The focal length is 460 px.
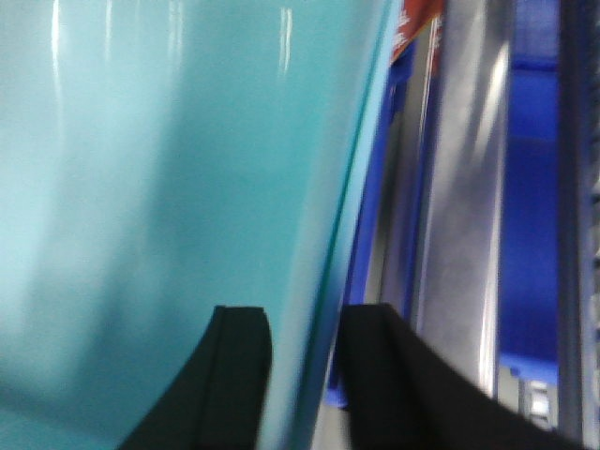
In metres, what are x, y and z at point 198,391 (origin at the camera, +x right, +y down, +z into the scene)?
(-0.017, 0.031, 0.080)

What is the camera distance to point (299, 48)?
0.213 m

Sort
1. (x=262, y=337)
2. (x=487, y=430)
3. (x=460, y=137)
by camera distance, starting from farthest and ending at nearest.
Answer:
1. (x=460, y=137)
2. (x=262, y=337)
3. (x=487, y=430)

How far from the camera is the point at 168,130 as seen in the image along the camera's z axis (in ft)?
0.692

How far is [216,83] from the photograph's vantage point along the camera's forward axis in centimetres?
21.4

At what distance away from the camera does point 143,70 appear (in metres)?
0.215

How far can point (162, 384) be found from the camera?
0.613 feet

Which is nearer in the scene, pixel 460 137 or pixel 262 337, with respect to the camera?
pixel 262 337

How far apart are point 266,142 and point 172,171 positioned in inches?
1.75

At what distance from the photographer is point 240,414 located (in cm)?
7.5

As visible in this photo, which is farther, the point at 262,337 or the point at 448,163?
the point at 448,163

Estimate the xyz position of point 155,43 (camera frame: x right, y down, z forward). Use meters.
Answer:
(-0.067, -0.078, 0.217)

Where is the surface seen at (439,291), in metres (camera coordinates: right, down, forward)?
(0.060, 0.035, 0.201)

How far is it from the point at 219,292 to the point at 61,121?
10.8 centimetres

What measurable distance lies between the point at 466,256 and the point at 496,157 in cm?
5.3

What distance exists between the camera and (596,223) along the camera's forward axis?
9.66 inches

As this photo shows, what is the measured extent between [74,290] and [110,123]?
0.249 ft

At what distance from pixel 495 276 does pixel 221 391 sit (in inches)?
6.51

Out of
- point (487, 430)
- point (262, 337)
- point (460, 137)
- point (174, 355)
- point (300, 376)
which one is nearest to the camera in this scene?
point (487, 430)

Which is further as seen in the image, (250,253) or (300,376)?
(250,253)

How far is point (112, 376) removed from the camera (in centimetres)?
18.8

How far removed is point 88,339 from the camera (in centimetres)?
19.3

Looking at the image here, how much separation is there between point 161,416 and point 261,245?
0.416ft
